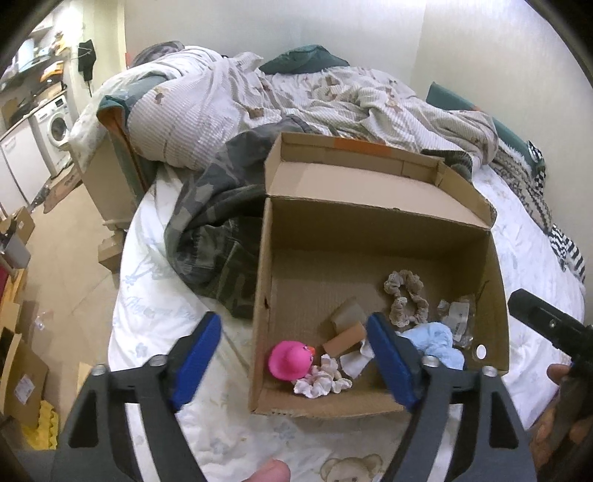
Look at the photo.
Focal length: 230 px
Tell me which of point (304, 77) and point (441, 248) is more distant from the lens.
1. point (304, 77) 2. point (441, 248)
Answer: 1
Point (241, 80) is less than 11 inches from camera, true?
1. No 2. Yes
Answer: 1
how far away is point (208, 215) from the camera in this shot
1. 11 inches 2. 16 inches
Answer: 1
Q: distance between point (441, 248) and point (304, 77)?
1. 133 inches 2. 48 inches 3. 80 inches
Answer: 2
